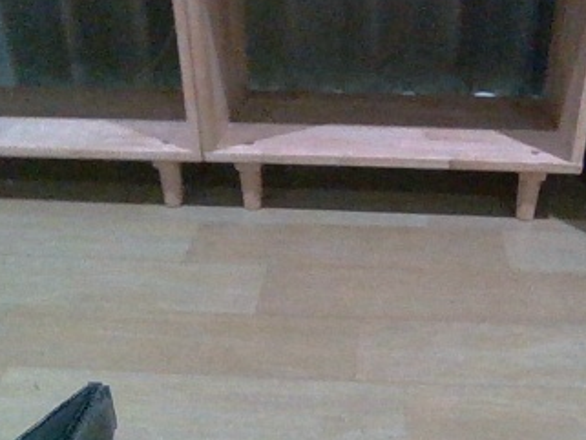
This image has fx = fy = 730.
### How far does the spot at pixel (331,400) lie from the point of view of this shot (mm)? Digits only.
830

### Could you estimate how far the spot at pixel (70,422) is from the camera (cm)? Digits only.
8.9

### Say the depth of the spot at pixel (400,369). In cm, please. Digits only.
87.0

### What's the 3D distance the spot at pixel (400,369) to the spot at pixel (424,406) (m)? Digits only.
0.065

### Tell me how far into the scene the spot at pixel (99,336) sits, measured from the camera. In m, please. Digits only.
0.944

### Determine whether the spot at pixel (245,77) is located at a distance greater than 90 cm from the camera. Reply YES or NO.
YES.

